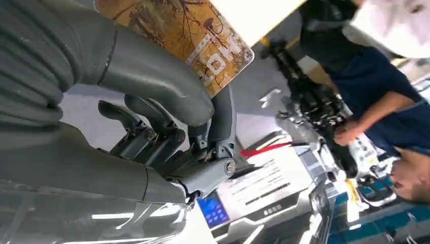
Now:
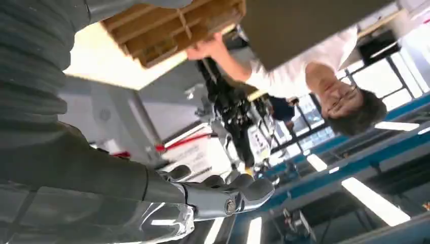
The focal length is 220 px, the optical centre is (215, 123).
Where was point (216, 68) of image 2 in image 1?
[297, 66]
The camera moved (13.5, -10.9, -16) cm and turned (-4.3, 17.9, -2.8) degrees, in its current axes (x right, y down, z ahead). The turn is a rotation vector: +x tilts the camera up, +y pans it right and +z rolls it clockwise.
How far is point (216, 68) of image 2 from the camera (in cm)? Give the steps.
Match in image 1: (297, 66)
Lens distortion: small
With the camera's turn undone = (297, 66) rotated by (4.3, -17.9, 2.8) degrees = (229, 55)
Parallax in x = 229 - 216 = 13 px
Pixels from centre = 229 - 215 = 14 px
Depth = (focal length · move right - pixels from centre · move ahead) / parallax = (220 · 13.5 - 14 · (-16)) / 13 = (2970 - (-224)) / 13 = 3194 / 13 = 245.7 cm
